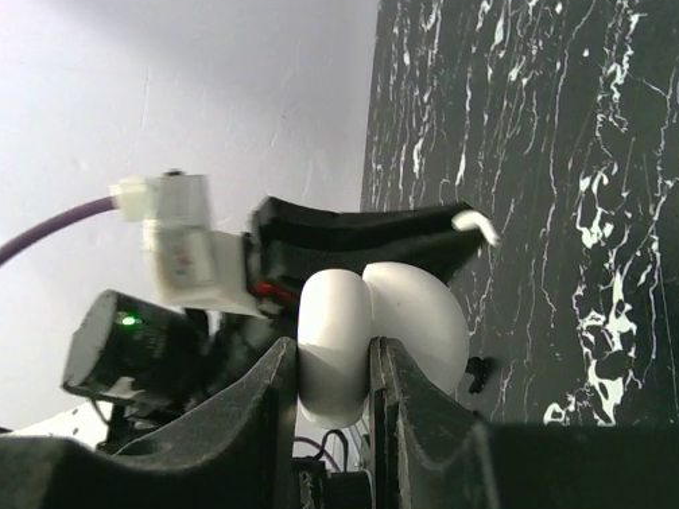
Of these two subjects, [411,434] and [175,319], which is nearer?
[411,434]

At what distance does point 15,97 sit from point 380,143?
0.505m

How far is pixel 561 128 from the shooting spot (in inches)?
12.32

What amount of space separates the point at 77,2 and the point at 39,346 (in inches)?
19.61

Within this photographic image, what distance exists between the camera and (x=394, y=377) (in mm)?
107

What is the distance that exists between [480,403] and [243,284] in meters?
0.217

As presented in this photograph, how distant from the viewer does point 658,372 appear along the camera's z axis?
22.4 centimetres

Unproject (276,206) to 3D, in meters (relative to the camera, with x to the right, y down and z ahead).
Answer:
(-0.034, -0.026, 0.297)

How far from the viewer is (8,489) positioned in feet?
0.106

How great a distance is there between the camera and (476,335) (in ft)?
1.330

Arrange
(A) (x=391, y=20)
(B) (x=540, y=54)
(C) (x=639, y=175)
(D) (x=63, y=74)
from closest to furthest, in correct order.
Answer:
(C) (x=639, y=175), (B) (x=540, y=54), (A) (x=391, y=20), (D) (x=63, y=74)

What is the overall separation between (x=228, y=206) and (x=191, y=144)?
0.103 m

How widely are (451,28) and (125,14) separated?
19.33 inches

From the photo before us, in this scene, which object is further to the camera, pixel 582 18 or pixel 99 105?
pixel 99 105

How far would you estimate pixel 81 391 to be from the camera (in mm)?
294

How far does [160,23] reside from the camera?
0.768m

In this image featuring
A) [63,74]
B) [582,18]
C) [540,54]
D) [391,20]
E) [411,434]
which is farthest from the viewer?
[63,74]

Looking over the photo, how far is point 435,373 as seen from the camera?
153 millimetres

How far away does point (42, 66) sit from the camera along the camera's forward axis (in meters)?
0.755

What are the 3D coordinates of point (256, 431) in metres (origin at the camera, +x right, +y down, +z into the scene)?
(-0.013, 0.028, 0.081)

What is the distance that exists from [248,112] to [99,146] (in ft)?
0.716

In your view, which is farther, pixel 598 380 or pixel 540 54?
pixel 540 54

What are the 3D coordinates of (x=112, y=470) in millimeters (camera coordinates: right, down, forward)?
(-17, 16, 40)
